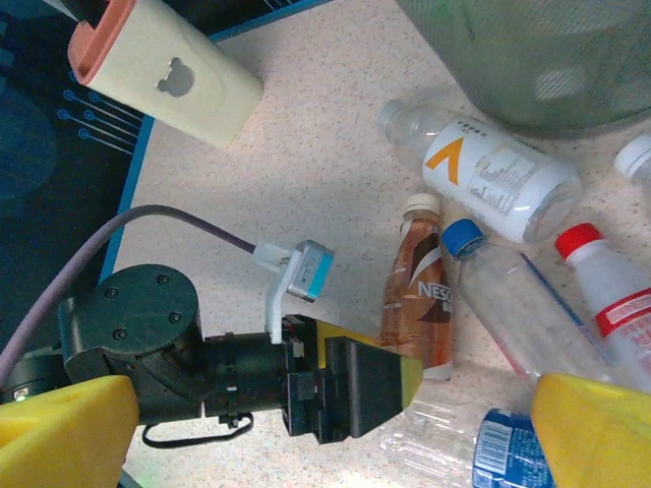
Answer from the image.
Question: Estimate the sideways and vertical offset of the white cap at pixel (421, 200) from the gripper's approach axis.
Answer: 8.2 centimeters to the right, 4.8 centimeters down

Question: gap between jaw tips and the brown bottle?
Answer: 22.5 centimeters

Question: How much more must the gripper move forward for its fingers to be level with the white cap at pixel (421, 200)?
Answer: 27.1 centimeters

